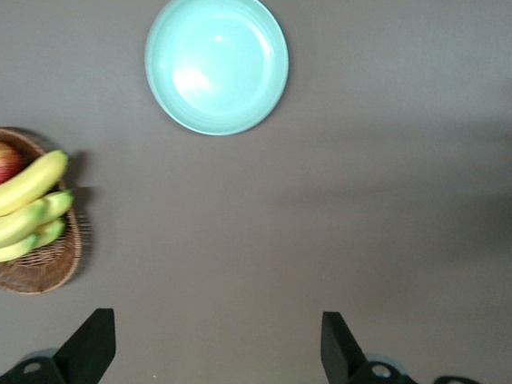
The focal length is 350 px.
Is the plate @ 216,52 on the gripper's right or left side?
Left

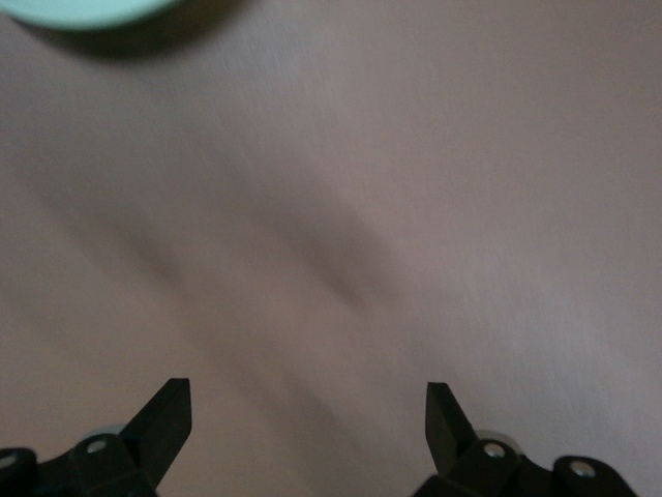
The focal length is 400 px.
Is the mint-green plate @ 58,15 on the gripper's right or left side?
Left

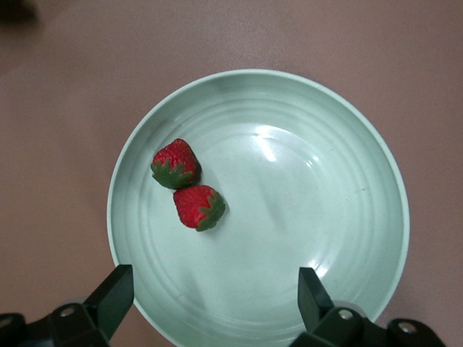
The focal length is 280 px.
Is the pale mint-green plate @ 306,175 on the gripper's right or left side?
Right

